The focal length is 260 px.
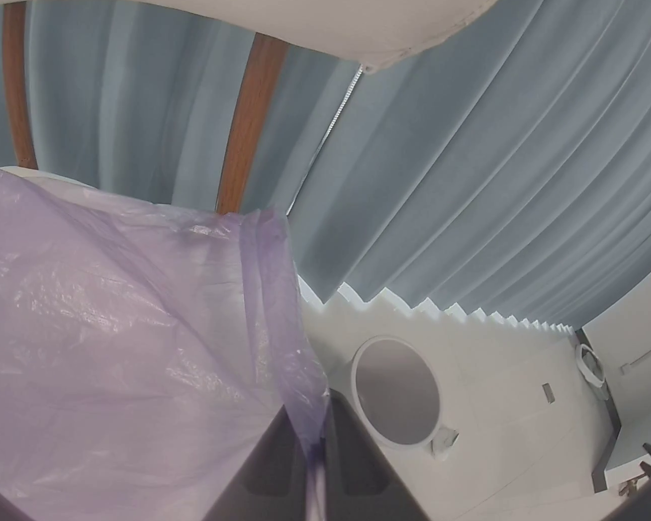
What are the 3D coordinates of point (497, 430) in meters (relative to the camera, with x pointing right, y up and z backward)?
(0.667, -0.648, -0.788)

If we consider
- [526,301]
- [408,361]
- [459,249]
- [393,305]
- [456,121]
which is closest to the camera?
[456,121]

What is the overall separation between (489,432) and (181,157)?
1.249m

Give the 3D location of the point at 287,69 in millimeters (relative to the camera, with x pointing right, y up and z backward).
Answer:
(-65, 343, -401)

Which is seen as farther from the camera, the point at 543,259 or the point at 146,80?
the point at 543,259

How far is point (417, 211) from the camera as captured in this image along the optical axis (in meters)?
0.664

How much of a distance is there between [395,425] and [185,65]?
0.816m

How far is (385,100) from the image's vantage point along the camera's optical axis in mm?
445

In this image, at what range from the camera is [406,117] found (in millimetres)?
476

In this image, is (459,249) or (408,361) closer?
(408,361)

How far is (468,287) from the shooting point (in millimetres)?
925

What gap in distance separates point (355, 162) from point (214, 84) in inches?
13.00

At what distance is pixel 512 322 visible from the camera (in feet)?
4.430

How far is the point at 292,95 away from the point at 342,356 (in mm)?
665

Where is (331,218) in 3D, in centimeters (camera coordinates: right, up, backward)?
(1.5, 10.8, -66.8)

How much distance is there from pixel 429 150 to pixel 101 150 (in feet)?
2.045

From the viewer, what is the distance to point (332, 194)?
0.580m

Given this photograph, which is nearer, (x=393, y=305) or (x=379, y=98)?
(x=379, y=98)

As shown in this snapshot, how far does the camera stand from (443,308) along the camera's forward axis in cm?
101.9

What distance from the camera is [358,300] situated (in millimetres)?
900

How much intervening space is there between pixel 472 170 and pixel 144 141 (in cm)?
70.0

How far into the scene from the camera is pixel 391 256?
75.9cm

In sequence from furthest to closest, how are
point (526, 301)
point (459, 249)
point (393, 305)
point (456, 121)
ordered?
point (526, 301), point (393, 305), point (459, 249), point (456, 121)
